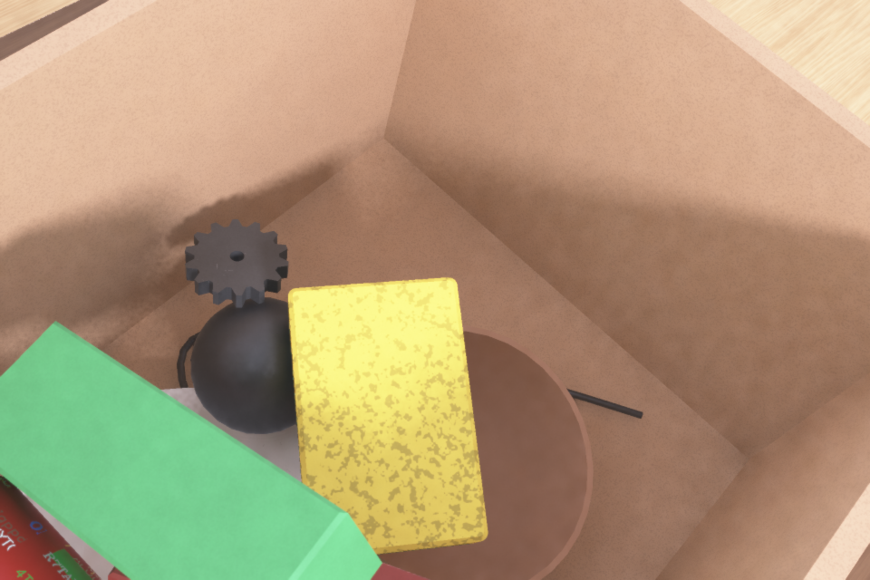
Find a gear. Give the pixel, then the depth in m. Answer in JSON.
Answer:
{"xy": [236, 263], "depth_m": 0.460}

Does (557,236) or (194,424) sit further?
(557,236)

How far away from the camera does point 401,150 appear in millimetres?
607

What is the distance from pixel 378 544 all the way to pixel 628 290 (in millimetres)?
210

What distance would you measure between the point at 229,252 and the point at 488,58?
160mm

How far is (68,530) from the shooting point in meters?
0.459

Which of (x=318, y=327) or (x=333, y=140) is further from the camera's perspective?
(x=333, y=140)

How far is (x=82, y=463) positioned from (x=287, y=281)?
267 millimetres

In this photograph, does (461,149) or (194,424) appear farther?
(461,149)

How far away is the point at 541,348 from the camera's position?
0.564 metres

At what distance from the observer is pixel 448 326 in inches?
17.01

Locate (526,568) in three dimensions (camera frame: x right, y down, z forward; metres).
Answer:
(0.043, 0.130, 0.472)

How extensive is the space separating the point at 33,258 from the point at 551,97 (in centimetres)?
24.5

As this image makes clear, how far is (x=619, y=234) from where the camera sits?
0.515 m

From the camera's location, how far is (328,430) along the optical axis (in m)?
0.413

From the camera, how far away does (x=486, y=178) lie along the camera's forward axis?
1.854 feet

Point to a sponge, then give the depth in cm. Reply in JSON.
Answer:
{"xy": [388, 410], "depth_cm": 41.8}

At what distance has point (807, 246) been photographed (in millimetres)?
434

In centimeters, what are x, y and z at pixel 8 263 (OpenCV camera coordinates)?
(-16.6, -1.0, 39.5)
